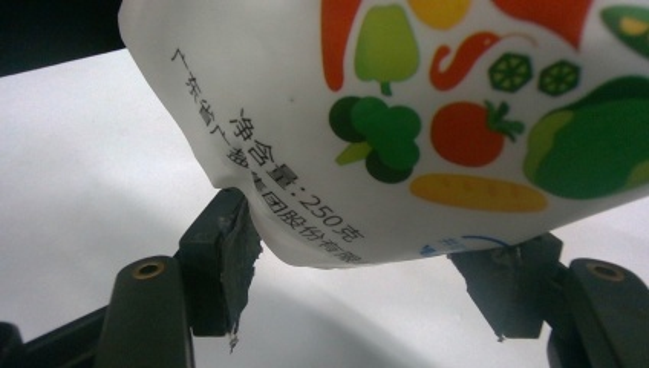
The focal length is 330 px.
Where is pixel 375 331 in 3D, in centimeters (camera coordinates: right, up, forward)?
(2.1, -5.9, 13.2)

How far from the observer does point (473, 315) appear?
0.454 ft

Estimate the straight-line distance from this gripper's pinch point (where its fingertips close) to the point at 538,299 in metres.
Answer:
0.059

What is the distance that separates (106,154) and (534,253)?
234 millimetres

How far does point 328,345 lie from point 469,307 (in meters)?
0.062

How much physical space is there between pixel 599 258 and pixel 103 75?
384 mm

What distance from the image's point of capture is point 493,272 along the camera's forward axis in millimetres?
75

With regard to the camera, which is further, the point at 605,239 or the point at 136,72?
the point at 136,72

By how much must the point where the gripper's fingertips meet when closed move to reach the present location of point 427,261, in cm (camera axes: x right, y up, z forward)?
(4.1, -3.1, 4.6)

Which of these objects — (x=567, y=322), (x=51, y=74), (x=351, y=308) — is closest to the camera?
(x=567, y=322)

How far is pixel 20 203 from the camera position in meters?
0.176

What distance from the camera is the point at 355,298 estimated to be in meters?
0.143

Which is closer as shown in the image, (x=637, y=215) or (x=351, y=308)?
(x=351, y=308)

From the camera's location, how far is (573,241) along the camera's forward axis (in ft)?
0.558

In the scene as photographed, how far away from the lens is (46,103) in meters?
0.256

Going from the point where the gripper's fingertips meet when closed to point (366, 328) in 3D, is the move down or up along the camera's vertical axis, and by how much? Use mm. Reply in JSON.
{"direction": "down", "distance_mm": 51}

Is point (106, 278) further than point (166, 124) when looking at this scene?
No

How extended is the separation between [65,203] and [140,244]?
0.188 feet

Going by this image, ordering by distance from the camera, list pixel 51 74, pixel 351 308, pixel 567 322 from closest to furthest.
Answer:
pixel 567 322 → pixel 351 308 → pixel 51 74

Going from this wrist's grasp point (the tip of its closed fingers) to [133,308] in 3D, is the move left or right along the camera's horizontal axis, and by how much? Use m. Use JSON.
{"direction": "left", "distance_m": 0.041}

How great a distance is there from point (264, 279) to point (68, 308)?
0.258 ft

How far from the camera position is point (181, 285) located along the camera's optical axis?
0.062 metres

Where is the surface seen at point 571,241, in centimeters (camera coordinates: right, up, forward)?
(12.8, -3.0, 17.0)

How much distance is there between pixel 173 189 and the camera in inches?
7.45

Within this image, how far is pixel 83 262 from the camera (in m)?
0.150

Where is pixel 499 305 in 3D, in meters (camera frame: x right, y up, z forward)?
(0.039, -0.027, 0.074)

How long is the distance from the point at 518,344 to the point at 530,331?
2.84 inches
